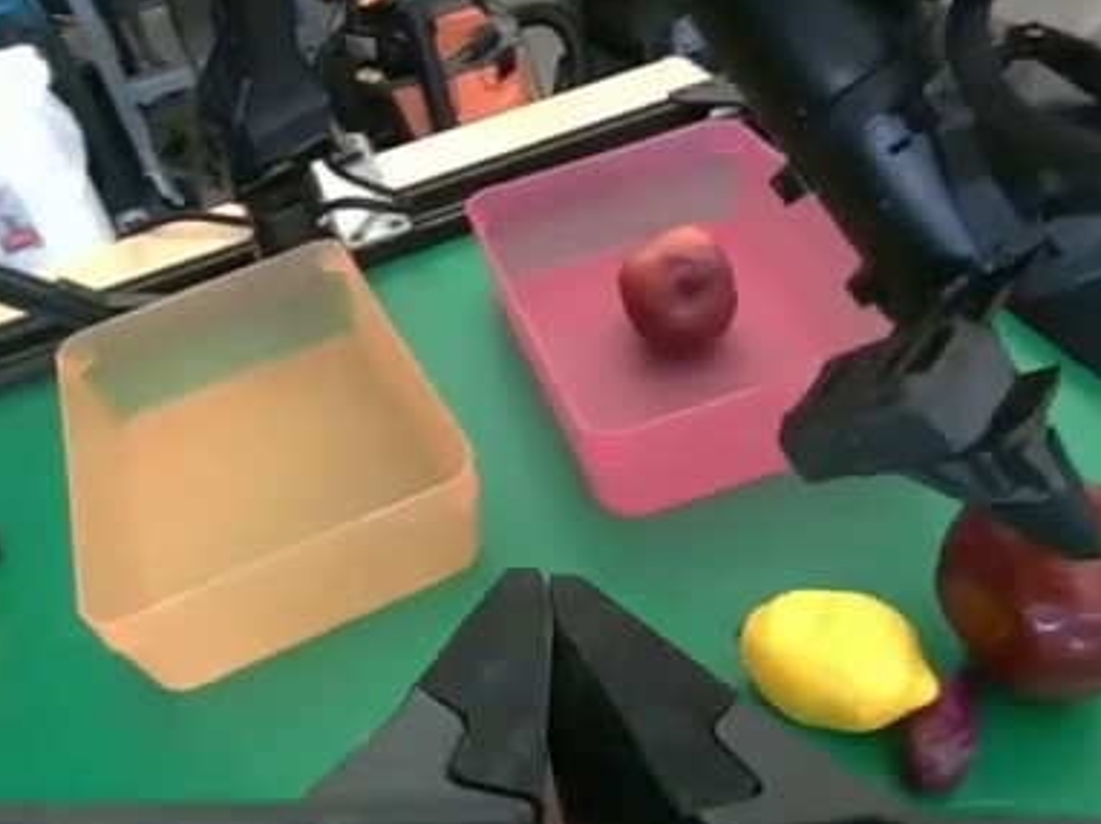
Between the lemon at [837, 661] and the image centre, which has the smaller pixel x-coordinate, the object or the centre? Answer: the centre
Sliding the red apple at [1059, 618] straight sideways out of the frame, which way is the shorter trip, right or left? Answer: right
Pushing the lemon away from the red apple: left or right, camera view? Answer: left
